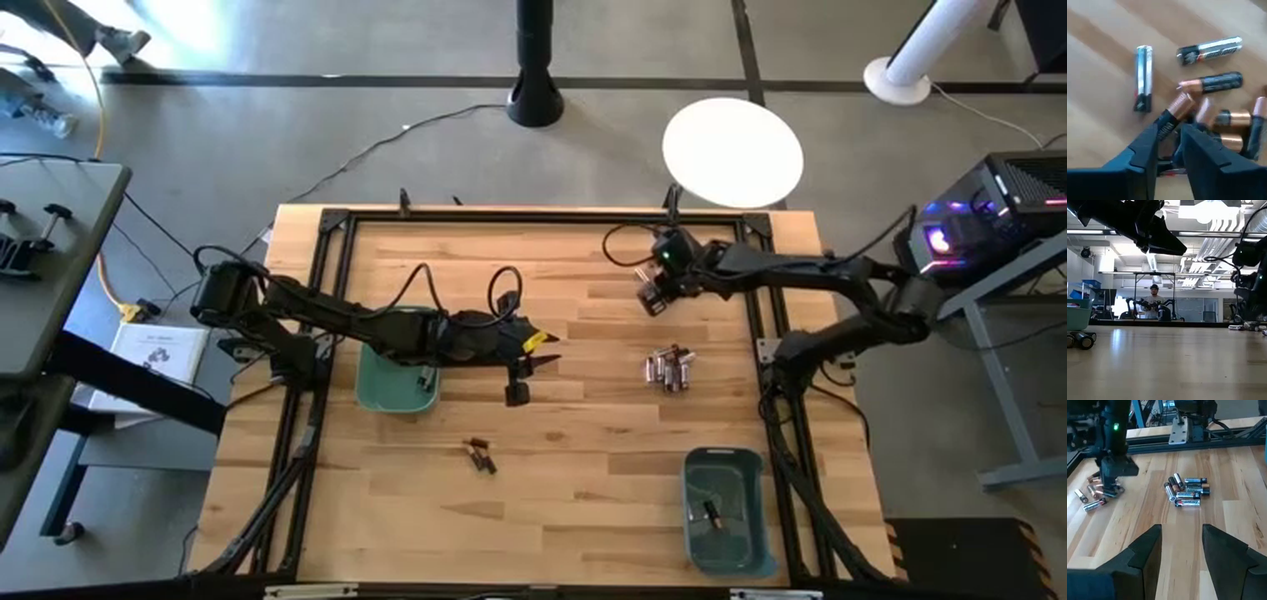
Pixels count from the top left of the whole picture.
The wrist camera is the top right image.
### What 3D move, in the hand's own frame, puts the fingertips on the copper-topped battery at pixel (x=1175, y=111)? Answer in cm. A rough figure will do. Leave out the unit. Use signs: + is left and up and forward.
[0, 0, 3]

